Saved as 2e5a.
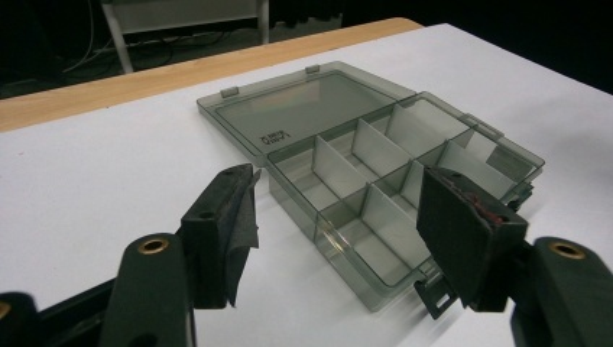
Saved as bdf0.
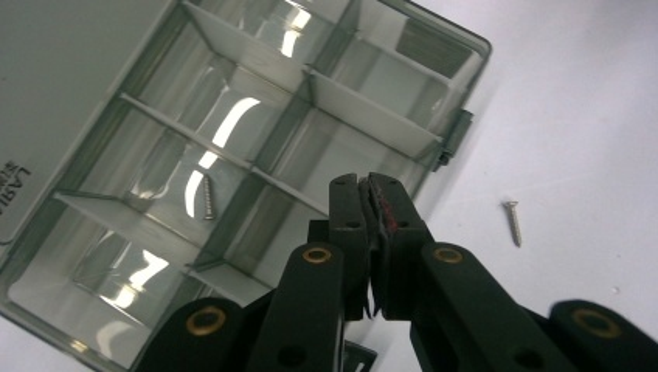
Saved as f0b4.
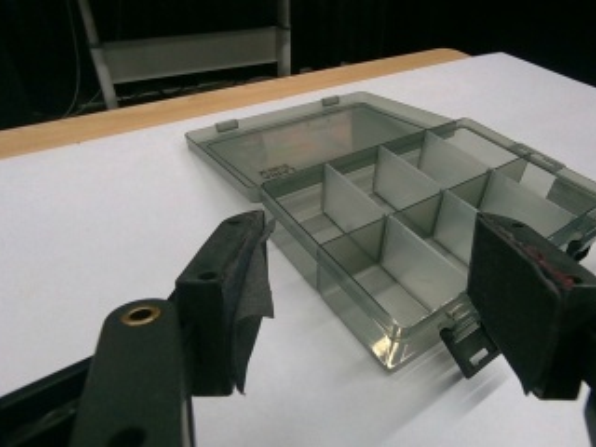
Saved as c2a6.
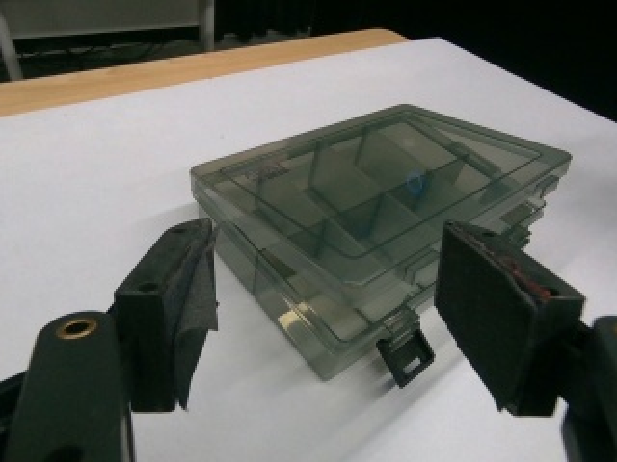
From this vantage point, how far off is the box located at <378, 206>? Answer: 0.270 m
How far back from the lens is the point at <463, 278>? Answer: 0.091 m
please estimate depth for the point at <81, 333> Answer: 0.063 m
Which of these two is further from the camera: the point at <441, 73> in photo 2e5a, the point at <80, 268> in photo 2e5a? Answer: The point at <441, 73> in photo 2e5a
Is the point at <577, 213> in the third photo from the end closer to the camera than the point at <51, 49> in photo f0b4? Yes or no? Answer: Yes
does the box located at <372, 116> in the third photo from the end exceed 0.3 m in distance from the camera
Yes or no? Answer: No
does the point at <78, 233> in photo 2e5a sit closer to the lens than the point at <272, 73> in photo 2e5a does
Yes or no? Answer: Yes
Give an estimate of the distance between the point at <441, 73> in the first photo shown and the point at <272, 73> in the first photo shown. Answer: 0.247 m
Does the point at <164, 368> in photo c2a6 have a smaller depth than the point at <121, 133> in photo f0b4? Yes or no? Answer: Yes
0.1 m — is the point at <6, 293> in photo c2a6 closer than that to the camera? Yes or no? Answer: No
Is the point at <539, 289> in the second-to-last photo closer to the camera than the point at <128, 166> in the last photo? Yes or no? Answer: Yes
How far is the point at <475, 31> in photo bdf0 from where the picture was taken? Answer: 0.190 m
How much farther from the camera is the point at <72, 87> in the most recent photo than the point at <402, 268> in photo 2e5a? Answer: 0.177 m
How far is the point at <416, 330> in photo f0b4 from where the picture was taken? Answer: 0.175 m
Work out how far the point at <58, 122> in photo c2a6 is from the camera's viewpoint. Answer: 0.325 m
